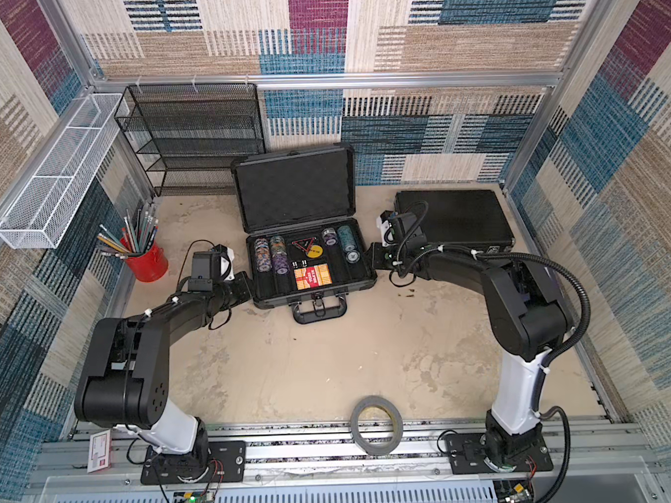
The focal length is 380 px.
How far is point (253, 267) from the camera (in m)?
0.99
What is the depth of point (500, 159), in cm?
120.0
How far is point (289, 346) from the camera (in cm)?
90.0
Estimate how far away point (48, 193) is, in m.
0.75
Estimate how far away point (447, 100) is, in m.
1.04
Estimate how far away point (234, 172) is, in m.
0.95
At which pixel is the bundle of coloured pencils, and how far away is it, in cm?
(137, 235), 98.1 cm
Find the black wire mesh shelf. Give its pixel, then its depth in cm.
(165, 119), 106.2 cm
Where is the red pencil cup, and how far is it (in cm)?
(154, 261), 96.6 cm
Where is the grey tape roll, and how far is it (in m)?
(370, 447), 0.741 m
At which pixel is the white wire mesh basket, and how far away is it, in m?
(40, 217), 0.714 m
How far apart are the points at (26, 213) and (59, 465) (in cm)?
51.0
